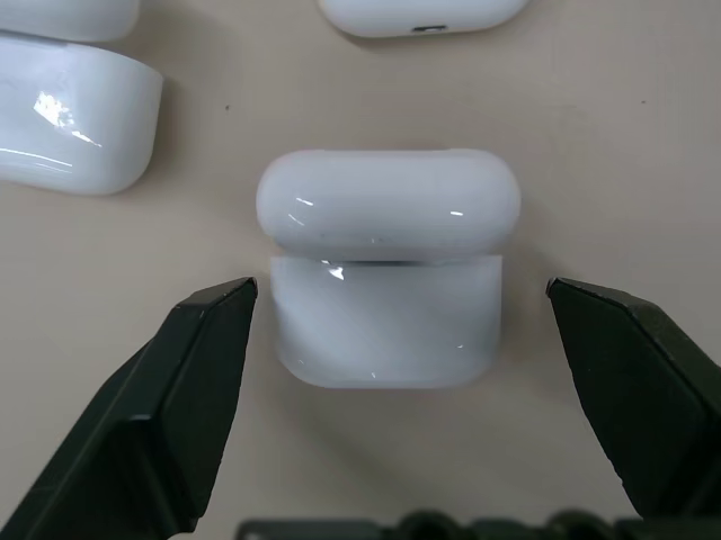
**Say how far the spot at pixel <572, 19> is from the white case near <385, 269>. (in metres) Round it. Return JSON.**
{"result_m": 0.08}

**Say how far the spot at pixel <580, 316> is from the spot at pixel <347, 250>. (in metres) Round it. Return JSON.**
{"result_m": 0.05}

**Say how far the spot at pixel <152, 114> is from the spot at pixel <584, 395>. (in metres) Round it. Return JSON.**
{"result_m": 0.11}

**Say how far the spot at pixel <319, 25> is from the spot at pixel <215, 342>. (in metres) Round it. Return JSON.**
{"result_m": 0.08}

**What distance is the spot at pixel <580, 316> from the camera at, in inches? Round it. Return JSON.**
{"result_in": 3}

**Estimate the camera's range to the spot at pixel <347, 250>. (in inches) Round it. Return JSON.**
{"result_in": 3}

